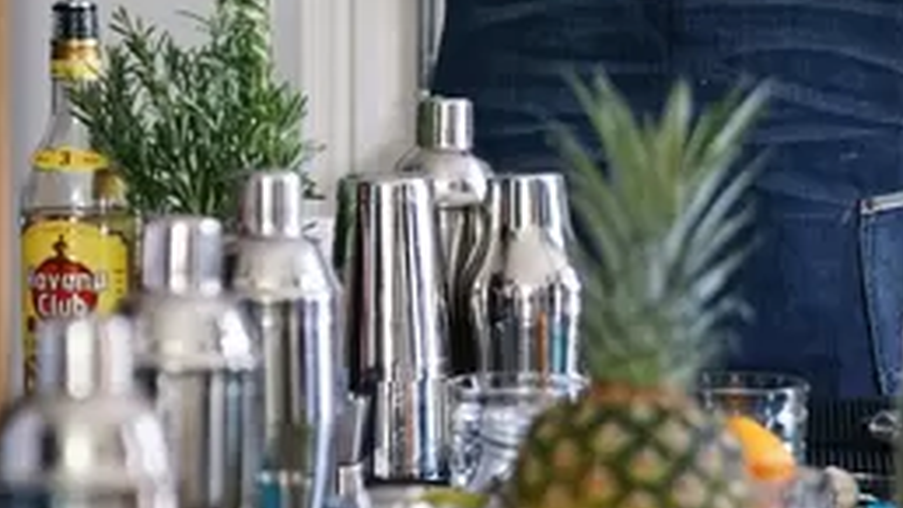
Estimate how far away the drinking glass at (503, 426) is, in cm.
156.8
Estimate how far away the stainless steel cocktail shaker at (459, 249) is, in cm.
188.5
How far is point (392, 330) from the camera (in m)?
1.694
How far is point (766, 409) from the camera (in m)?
1.569
